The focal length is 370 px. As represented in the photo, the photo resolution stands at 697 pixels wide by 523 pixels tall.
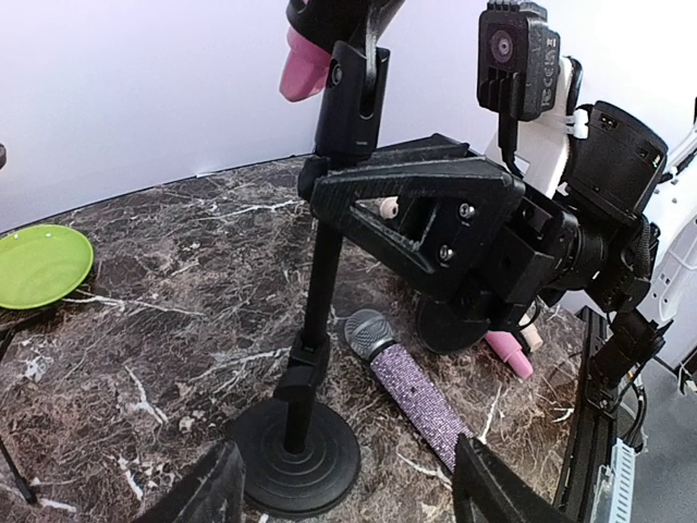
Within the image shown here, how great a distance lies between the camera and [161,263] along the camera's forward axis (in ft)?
1.399

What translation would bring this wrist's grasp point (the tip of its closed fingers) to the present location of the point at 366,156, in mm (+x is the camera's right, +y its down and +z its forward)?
(8, -94, 43)

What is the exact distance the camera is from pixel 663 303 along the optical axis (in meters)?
0.368

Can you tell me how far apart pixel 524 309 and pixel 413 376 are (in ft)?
0.691

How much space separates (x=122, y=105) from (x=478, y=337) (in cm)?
59.8

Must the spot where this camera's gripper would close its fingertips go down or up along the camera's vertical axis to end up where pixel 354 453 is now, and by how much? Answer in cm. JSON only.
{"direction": "down", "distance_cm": 10.9}

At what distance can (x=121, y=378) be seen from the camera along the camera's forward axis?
28.9cm

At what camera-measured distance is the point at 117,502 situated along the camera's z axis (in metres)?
0.204

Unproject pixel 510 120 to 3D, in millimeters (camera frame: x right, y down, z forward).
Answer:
(77, -64, 148)

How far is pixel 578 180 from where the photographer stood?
0.186 m

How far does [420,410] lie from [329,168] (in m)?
0.268

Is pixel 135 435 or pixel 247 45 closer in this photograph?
pixel 135 435

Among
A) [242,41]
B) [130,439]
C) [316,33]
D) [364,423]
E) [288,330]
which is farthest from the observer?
[242,41]

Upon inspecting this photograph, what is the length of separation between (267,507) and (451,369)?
27.1cm

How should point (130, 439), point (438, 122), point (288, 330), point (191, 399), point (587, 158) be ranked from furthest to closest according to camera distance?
point (438, 122) > point (288, 330) > point (191, 399) > point (130, 439) > point (587, 158)

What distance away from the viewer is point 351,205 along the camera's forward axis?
14.1cm

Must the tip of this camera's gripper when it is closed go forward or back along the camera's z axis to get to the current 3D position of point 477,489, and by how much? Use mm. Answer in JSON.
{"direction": "back", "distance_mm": 26}

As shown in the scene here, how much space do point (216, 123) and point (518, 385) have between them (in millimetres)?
650

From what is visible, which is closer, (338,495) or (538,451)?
(338,495)

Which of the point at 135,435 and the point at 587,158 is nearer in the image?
the point at 587,158

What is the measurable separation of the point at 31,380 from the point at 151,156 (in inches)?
16.54

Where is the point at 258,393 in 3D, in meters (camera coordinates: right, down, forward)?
(-0.075, 0.122, 0.329)

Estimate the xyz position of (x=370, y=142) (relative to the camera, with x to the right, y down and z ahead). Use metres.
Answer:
(0.011, -0.044, 0.132)

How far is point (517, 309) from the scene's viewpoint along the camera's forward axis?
0.152m

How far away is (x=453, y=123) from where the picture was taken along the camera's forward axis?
727mm

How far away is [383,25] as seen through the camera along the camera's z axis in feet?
0.382

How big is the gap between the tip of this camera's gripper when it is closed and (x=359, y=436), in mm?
252
